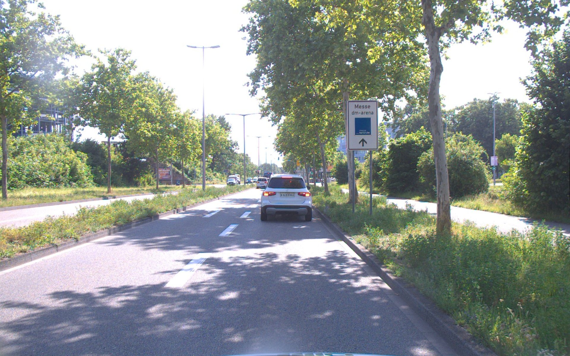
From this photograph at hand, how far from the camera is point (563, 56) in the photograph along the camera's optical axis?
1739cm

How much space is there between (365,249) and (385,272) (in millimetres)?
2139

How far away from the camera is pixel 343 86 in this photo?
22.6 m

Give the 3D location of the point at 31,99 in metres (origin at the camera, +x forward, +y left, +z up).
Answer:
(26.96, 14.52, 4.07)

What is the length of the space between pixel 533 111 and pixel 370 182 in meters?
32.9

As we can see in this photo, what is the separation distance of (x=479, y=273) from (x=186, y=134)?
52908 mm

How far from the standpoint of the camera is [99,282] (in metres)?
6.93

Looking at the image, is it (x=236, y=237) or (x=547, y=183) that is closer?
(x=236, y=237)

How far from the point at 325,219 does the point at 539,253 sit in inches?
384

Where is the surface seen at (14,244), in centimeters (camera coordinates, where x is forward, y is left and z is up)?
(916, 527, -127)

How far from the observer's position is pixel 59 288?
6533 millimetres

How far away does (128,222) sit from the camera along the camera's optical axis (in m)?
14.3

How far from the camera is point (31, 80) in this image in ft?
85.2

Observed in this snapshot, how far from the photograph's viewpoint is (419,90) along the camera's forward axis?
75.9ft

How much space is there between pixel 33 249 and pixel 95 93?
1262 inches

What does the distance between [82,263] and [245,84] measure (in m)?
16.3

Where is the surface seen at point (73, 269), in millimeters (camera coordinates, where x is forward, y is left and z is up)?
(7849, 3545, -1479)

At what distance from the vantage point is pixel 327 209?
1816 centimetres

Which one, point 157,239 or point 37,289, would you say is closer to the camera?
point 37,289

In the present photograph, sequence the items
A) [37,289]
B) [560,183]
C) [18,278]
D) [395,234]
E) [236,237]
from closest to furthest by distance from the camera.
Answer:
[37,289]
[18,278]
[395,234]
[236,237]
[560,183]

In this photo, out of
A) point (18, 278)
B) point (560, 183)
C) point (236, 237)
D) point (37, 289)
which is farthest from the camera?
point (560, 183)

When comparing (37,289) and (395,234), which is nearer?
(37,289)

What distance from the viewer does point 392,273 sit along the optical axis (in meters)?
7.04
